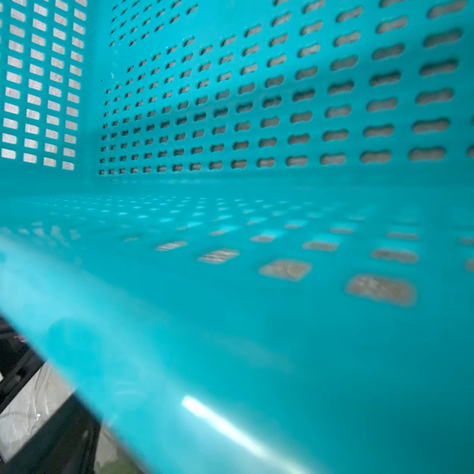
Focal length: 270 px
Q: What left/right and up/down correction puts the teal perforated plastic basket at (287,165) dead ahead of the jaws (metres)? Just the number. Count right and down as positive.
A: +0.035, -0.059
Q: Along the gripper's forward direction, how far do the fingertips have left to the teal perforated plastic basket (metres)? Just the number.
A: 0.069
